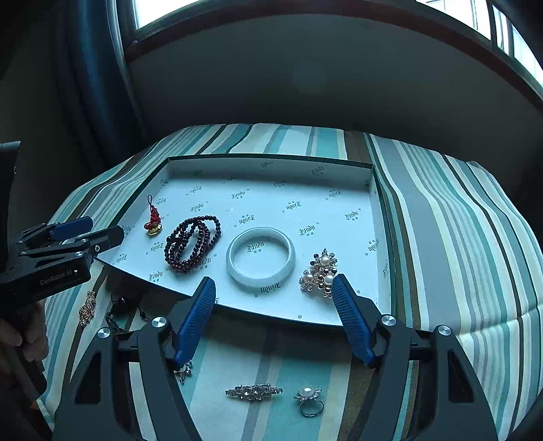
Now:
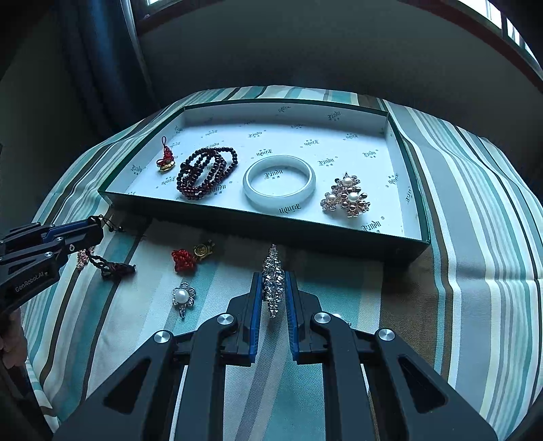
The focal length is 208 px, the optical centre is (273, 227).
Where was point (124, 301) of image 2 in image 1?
hidden
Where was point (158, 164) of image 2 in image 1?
[146, 227]
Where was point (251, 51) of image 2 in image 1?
[237, 82]
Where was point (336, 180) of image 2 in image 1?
[315, 255]
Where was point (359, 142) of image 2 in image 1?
[342, 200]
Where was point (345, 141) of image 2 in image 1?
[328, 201]
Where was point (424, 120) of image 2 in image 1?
[411, 155]
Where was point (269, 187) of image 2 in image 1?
[251, 263]
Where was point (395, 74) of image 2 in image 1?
[382, 101]
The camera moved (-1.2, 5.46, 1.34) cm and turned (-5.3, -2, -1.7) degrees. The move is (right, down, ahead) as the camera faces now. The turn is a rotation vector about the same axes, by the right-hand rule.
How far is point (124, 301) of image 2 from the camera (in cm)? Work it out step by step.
In image 1: hidden, so can't triangulate
Estimated depth ≈ 14.0 cm
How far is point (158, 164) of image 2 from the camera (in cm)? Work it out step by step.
In image 1: (146, 227)
Lens distortion: too large to triangulate
Estimated depth ≈ 22.9 cm
